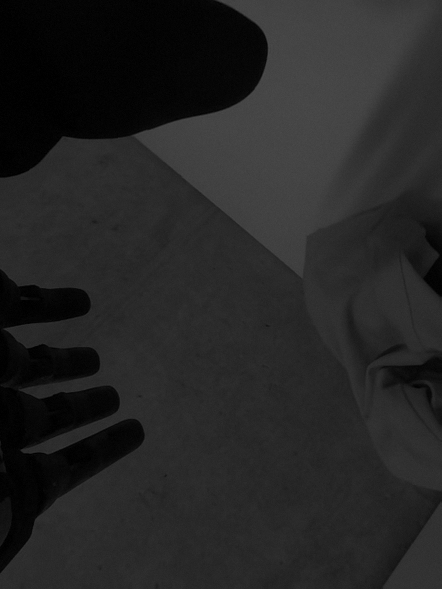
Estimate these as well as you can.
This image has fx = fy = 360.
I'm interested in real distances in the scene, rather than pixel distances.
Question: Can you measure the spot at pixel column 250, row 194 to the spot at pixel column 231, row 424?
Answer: around 34.6 centimetres

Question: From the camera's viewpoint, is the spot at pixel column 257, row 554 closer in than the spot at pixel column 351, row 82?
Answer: nope

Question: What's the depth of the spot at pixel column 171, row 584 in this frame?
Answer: around 50.3 centimetres

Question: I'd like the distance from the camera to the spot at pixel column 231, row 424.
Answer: around 55.6 centimetres

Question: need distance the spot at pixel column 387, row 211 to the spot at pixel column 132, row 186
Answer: around 49.9 centimetres

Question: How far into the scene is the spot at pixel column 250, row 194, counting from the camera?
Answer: around 50.8 centimetres

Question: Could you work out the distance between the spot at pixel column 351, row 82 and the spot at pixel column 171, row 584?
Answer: around 63.3 centimetres

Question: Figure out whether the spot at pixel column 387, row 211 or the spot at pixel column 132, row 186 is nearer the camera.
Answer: the spot at pixel column 387, row 211

